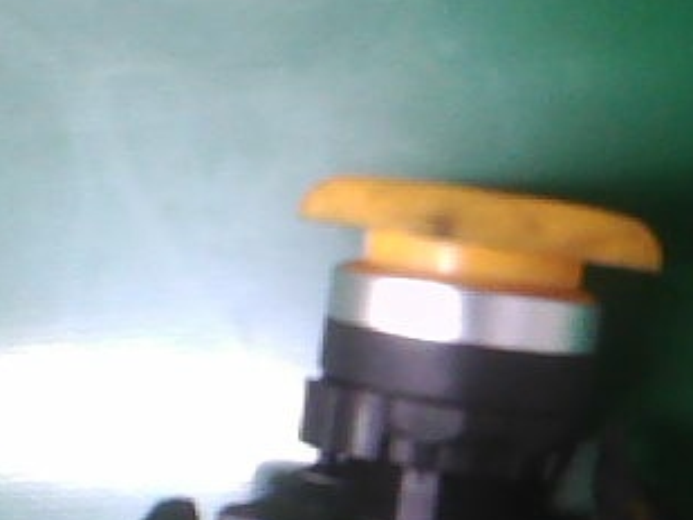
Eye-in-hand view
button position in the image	(447, 413)
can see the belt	0
